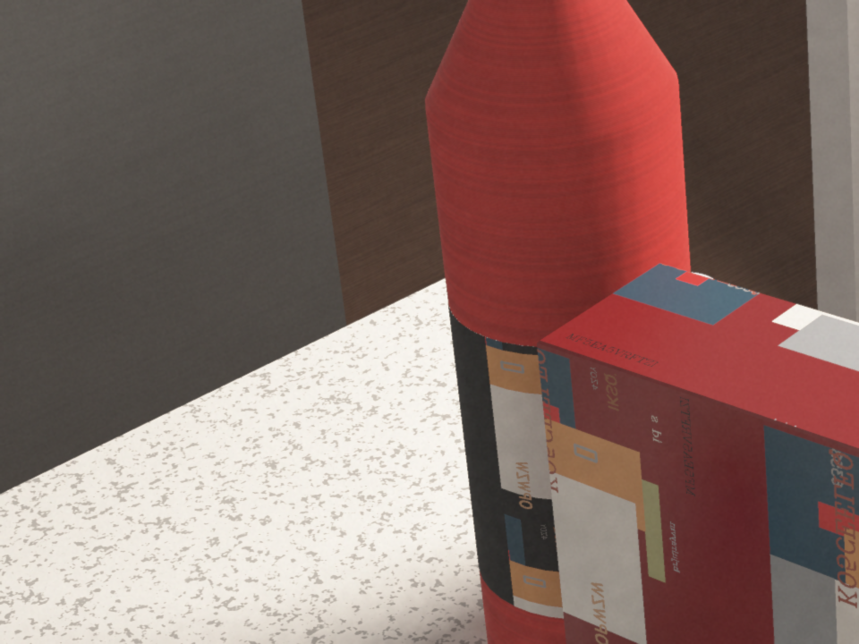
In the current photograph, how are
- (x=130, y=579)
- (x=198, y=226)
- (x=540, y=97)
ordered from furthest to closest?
(x=198, y=226) → (x=130, y=579) → (x=540, y=97)

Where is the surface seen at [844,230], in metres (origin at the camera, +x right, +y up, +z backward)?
(0.490, 0.108, -2.970)

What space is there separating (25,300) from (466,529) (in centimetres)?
34.9

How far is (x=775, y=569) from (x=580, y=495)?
3.03 inches

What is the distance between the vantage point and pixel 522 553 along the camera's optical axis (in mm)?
920

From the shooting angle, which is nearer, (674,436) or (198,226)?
(674,436)

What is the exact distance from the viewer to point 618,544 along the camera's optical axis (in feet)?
2.654

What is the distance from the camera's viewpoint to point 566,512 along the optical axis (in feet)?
2.692

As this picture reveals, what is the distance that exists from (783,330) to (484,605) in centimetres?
22.8

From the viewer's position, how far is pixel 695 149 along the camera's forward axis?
11.823 feet

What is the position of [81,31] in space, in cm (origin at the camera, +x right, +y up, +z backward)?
(-17.7, 14.8, -127.8)

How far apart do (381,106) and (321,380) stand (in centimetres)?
270.0

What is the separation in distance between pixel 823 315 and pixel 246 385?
451mm

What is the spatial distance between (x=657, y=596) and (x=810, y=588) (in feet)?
0.216

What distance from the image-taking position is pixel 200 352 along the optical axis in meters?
1.394

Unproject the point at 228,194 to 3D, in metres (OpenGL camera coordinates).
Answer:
(-0.110, 0.070, -1.373)

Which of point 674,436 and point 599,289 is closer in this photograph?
point 674,436

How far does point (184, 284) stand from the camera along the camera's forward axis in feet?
4.502

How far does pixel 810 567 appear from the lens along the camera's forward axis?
752 mm

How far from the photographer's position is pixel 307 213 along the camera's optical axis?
141.3cm

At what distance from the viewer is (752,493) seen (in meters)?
0.756

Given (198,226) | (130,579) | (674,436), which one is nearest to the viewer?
(674,436)
